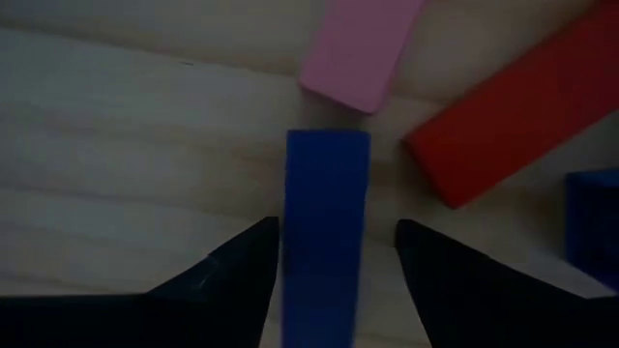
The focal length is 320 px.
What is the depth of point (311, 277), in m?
0.10
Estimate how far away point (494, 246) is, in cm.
11.1
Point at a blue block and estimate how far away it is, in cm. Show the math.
Pixel: (327, 164)
Edges: (282, 237), (361, 241)
Span in pixels = √((361 - 282)² + (241 - 237)²) = 79 px
Actual span ≈ 2.3 cm
Depth = focal length × actual span / span in pixels = 320 × 2.3 / 79 = 9.3 cm
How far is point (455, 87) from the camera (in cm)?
10.1
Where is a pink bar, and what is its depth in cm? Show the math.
Pixel: (349, 67)
Edges: (322, 27), (397, 57)
Span in pixels = √((397 - 322)² + (57 - 27)²) = 81 px
Actual span ≈ 2.3 cm
Depth = focal length × actual span / span in pixels = 320 × 2.3 / 81 = 9.1 cm
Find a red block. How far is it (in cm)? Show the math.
Pixel: (551, 95)
Edges: (507, 67), (559, 143)
Span in pixels = √((559 - 507)² + (143 - 67)²) = 92 px
Actual span ≈ 2.6 cm
Depth = focal length × actual span / span in pixels = 320 × 2.6 / 92 = 9.0 cm
